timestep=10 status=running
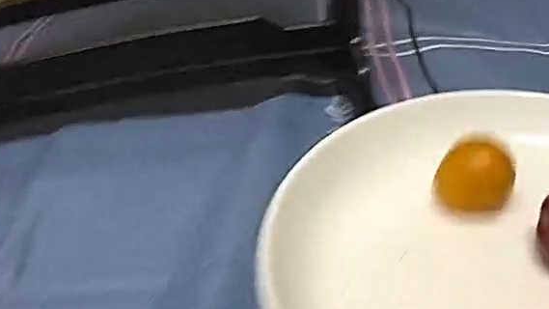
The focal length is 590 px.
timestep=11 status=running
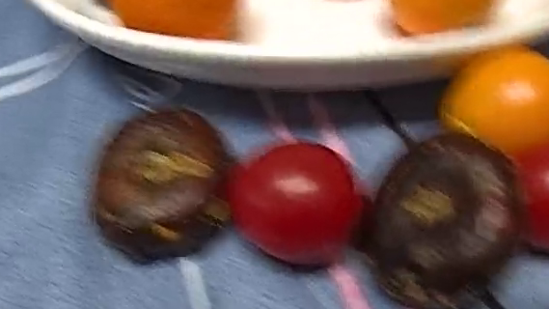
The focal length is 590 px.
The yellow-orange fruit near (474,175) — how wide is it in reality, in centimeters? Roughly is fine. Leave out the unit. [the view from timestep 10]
4
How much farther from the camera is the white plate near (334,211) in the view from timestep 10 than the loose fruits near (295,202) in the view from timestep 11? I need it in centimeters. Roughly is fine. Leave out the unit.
15
